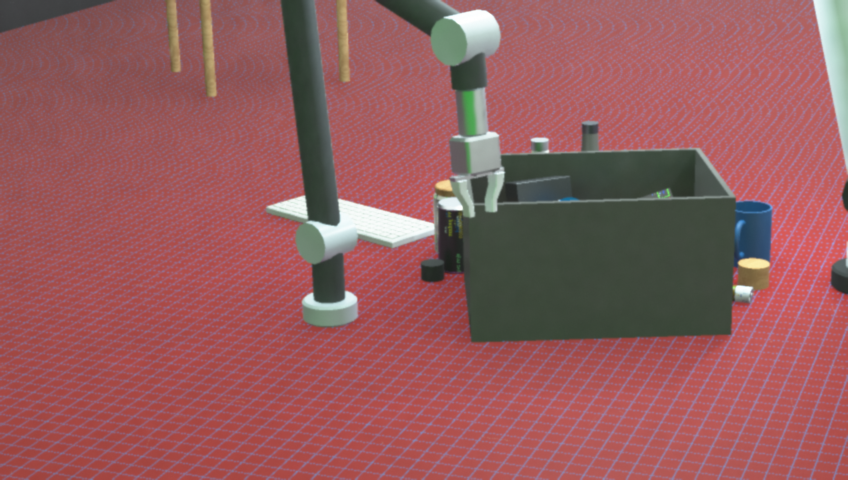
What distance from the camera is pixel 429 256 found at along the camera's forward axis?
279.3 centimetres

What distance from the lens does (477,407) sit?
2151 mm

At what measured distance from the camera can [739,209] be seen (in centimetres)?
271.7

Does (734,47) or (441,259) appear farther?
(734,47)

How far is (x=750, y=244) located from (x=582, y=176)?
320mm

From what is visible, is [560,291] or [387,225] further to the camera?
[387,225]

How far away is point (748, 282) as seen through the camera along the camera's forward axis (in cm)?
257.5

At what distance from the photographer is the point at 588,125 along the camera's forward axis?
2.738m

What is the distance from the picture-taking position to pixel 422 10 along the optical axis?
2187 millimetres

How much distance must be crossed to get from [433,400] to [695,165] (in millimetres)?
707

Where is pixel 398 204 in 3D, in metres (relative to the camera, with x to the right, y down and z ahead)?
(-0.051, -0.071, 3.116)

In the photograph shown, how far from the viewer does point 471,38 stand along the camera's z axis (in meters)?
2.138

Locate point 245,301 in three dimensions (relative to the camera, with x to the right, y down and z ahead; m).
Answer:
(-0.298, 0.103, 2.591)

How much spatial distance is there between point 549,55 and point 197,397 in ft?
8.412

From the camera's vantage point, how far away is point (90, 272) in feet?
9.053

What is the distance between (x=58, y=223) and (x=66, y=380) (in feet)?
2.720

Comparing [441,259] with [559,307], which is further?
[441,259]

